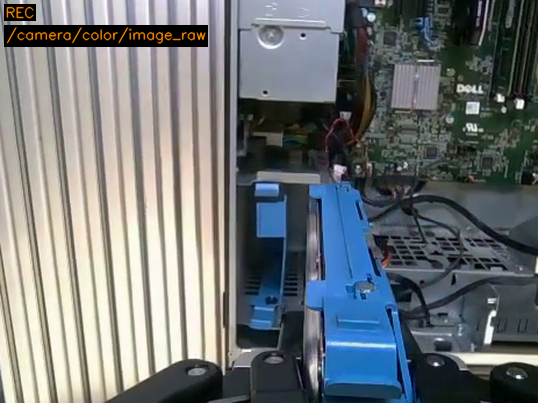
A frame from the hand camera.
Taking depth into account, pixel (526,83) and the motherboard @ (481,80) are 44 mm apart.
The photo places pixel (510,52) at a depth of 426 mm.
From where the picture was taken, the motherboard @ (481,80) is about 437 mm away.
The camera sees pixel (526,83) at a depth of 431 mm.
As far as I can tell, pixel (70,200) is 535 mm from the camera.
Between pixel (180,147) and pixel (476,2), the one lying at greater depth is pixel (180,147).
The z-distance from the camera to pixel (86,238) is 546 mm.
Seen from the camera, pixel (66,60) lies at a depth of 489 mm.
